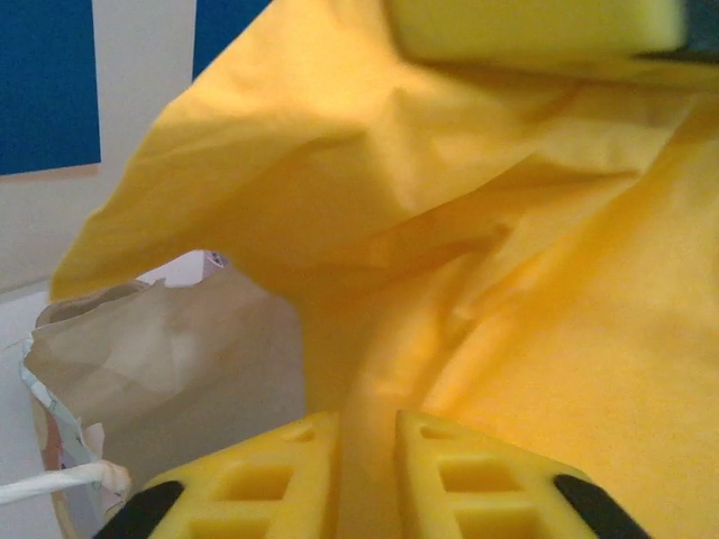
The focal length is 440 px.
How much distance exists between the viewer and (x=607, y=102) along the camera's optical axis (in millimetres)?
77

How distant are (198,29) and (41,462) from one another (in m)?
0.505

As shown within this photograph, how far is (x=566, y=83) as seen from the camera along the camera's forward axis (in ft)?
0.241

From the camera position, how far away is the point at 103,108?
510 millimetres

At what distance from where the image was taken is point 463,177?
0.259 ft

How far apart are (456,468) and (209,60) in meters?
0.643

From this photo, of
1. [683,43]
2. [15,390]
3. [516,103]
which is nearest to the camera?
[683,43]

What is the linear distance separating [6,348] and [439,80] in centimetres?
53.1

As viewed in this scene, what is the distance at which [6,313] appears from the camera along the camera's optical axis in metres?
0.472

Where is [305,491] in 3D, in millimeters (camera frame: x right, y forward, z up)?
(-8, 61, -31)

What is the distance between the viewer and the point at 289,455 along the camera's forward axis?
72 mm

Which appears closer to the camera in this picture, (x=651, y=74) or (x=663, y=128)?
(x=651, y=74)

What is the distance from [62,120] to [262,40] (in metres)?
0.531

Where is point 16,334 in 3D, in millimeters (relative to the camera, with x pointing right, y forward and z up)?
(-358, 455, -68)

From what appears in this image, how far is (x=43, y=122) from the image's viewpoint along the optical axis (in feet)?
1.532

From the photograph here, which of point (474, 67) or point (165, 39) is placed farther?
point (165, 39)

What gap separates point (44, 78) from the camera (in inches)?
17.63
